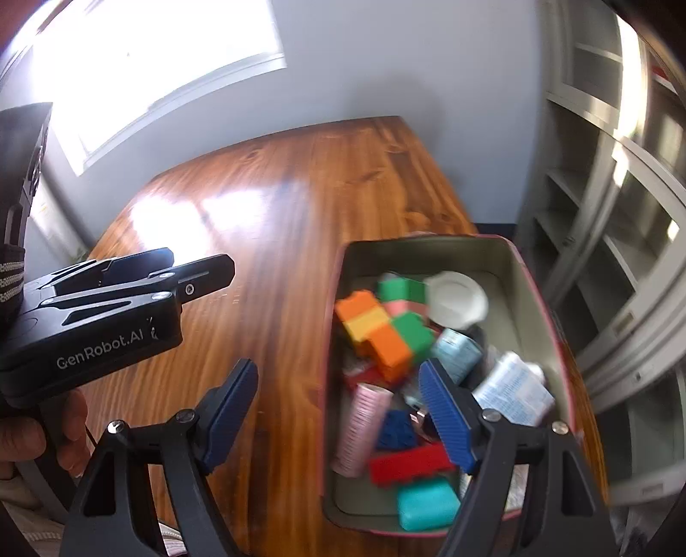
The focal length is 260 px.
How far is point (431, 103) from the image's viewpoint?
0.679m

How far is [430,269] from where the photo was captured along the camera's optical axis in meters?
0.268

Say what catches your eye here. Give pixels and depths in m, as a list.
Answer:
- pink ribbed roll (362, 422): 0.161 m
- red brick (407, 465): 0.143 m
- pink-sided tin box (433, 247): 0.246 m
- blue brick (397, 431): 0.167 m
- wooden table (275, 206): 0.419 m
- teal bar (427, 506): 0.119 m

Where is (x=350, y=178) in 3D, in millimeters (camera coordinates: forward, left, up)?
(437, -22, 201)

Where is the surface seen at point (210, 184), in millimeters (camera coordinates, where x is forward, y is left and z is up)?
(557, 316, 268)

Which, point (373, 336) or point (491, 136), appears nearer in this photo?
point (373, 336)

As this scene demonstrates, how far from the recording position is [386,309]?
21.0 centimetres

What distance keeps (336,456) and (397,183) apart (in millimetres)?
399

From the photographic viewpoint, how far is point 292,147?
603mm

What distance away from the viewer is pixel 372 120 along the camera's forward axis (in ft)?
2.188

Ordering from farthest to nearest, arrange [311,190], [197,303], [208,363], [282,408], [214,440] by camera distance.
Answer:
1. [311,190]
2. [197,303]
3. [208,363]
4. [282,408]
5. [214,440]

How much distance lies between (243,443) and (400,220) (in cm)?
32.5

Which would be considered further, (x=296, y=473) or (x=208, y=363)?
(x=208, y=363)

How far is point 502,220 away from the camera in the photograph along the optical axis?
3.466ft

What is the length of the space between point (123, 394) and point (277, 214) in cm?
35.6

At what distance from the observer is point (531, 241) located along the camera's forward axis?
1.069 meters

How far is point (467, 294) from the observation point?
0.229 meters

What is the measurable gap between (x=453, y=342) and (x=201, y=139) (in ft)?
3.361
